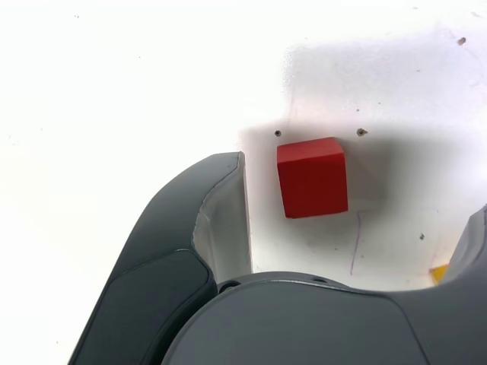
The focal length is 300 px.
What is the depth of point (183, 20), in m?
0.19
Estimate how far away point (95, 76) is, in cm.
21.1
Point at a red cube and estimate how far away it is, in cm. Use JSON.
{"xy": [312, 171], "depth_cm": 18.1}
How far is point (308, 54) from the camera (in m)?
0.19
